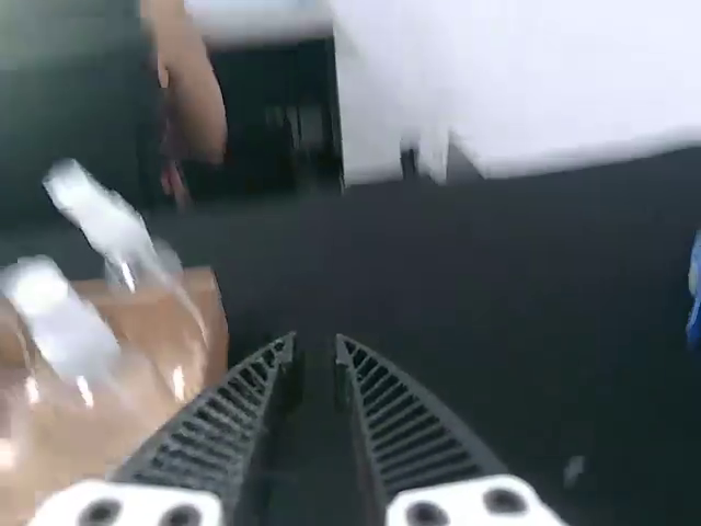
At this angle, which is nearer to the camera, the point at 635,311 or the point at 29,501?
the point at 29,501

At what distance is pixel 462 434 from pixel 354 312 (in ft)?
0.73

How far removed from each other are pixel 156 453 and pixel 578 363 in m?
0.24

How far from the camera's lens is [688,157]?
15.70 inches

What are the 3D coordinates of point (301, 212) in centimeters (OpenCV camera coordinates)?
(-3.4, -3.6, 39.7)

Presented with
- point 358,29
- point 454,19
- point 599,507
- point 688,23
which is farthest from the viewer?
point 358,29

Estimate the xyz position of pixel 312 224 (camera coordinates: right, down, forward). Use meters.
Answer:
(-0.024, -0.026, 0.384)

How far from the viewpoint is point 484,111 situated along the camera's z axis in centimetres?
110.6

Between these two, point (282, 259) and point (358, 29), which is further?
point (358, 29)

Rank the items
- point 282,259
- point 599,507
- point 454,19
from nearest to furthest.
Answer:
point 599,507 < point 282,259 < point 454,19

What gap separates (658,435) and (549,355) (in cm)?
6.1

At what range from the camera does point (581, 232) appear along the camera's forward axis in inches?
13.54

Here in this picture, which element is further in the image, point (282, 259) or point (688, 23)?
point (688, 23)

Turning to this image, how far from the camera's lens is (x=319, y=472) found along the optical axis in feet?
0.79

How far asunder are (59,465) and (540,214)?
33.7cm

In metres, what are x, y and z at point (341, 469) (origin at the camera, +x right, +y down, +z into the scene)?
(-0.001, 0.102, 0.241)

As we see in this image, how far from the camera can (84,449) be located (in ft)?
0.84

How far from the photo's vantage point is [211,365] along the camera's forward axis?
11.34 inches

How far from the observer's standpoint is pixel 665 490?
220 mm

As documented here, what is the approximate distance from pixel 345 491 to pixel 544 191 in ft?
0.88

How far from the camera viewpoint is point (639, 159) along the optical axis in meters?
0.40

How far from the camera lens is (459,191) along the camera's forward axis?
1.301ft

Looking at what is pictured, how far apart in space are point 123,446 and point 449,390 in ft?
0.56
